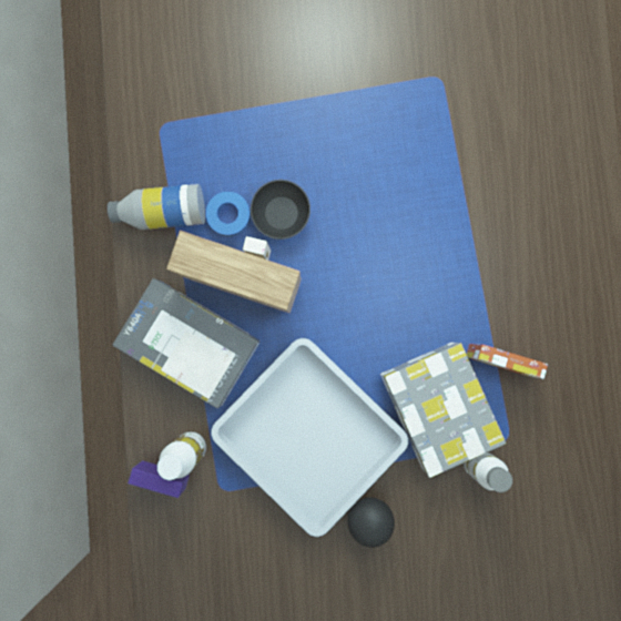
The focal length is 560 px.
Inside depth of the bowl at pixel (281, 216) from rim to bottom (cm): 2.7cm
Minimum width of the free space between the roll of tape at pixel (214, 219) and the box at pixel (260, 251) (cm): 2.6cm
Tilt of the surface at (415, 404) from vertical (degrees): 90°
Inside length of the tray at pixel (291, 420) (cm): 20.0cm
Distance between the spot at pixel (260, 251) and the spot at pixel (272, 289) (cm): 6.7cm
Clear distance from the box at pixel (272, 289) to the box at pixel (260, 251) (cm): 0.6cm
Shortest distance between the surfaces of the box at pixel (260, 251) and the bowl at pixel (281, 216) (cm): 1.5cm
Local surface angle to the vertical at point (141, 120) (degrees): 90°
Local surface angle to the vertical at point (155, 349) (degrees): 90°
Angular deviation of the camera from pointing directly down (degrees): 2°
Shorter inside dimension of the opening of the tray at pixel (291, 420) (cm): 17.8cm
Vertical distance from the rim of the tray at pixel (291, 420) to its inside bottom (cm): 3.3cm
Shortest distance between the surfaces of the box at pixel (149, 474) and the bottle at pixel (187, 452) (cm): 1.5cm
